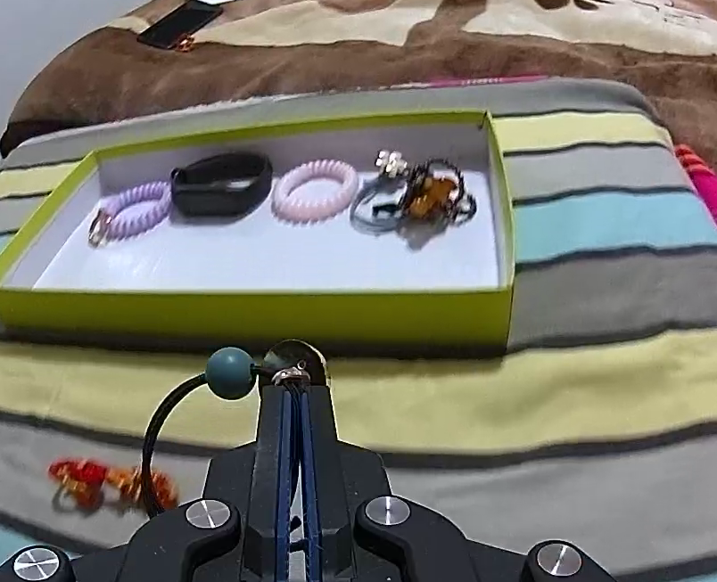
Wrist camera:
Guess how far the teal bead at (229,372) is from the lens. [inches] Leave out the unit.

5.2

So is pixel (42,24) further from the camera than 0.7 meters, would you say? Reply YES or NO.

YES

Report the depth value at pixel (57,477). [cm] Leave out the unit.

18.6

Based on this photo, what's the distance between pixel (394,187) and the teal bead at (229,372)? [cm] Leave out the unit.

20.5

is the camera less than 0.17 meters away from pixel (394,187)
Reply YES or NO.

NO

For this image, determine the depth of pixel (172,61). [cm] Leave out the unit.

75.1

